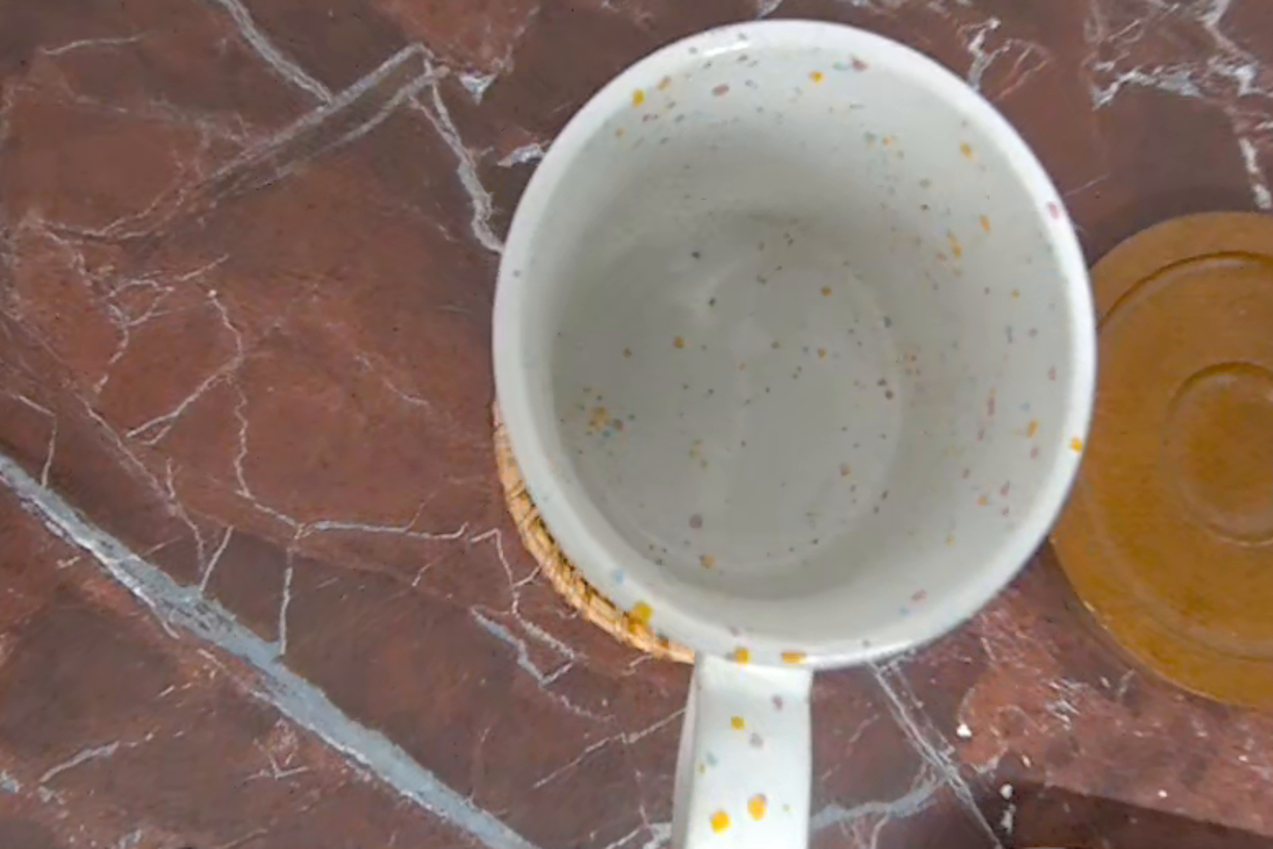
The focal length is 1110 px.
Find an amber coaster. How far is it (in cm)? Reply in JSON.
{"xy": [1265, 518], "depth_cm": 26.4}
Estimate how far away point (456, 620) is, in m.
0.246
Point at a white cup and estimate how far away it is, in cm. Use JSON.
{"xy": [797, 320], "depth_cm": 25.2}
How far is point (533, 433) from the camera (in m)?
0.157
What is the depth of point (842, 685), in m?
0.254
